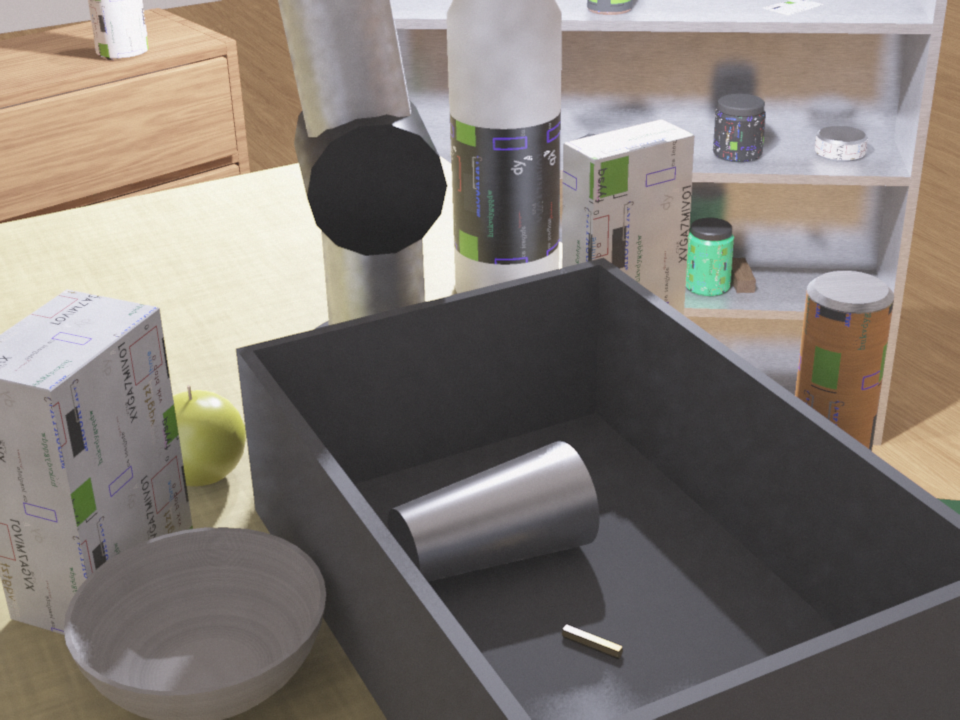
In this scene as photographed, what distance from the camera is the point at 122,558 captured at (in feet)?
2.545

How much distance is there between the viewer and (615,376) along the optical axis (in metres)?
0.947

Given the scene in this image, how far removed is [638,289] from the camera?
89.6cm

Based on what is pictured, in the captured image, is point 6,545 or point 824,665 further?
point 6,545

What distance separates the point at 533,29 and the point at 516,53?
0.021 metres

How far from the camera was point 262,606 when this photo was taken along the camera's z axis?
790mm

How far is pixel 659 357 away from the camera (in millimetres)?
887

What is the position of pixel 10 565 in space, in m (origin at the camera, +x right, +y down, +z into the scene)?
(-0.265, 0.116, 0.784)

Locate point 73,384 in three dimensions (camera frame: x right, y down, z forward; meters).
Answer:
(-0.211, 0.013, 0.719)

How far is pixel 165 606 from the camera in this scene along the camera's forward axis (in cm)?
79.0

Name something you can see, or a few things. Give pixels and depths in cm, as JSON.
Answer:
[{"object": "bowl", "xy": [196, 622], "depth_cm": 79.2}, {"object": "box", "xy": [83, 448], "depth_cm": 73.7}]

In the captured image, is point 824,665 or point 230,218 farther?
point 230,218

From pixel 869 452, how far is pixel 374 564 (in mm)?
265

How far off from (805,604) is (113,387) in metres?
0.410

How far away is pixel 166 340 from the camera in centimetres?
109.9

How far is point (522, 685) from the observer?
748 millimetres

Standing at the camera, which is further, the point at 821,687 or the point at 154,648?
the point at 154,648

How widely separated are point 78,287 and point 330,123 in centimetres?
39.0
